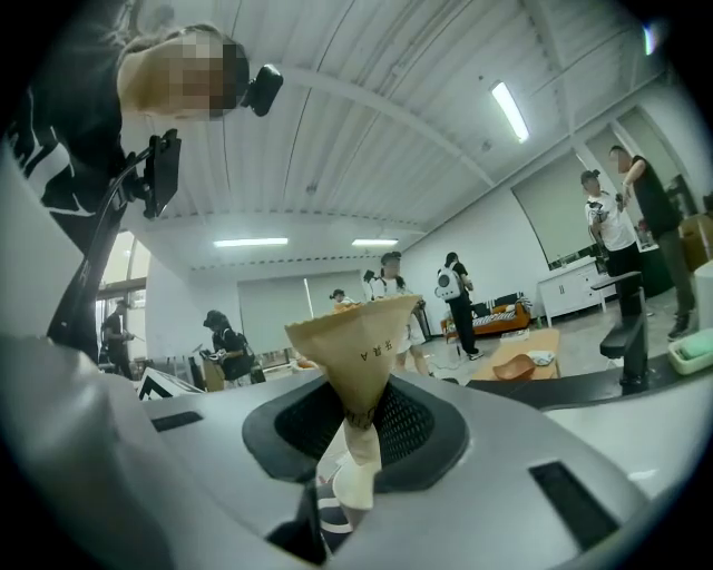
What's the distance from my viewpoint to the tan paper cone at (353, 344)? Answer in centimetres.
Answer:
7.1
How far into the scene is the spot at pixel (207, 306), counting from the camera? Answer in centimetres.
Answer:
298.7
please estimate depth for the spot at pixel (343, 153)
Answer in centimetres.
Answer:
165.2
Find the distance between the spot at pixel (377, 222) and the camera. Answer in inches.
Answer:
127.0
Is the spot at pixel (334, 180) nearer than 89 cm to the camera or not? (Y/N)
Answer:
N.
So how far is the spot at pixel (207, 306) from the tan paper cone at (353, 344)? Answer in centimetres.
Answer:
446.1
